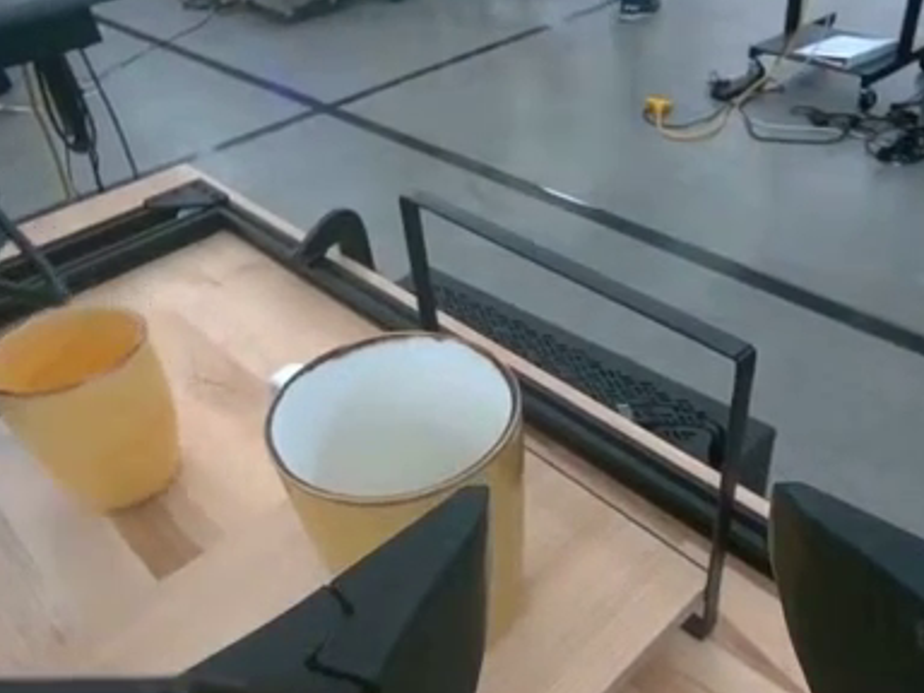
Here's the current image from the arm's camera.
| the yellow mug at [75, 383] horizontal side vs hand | left |
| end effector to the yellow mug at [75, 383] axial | 11.3in |
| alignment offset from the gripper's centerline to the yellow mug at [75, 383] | left by 10.4in and down by 3.6in |
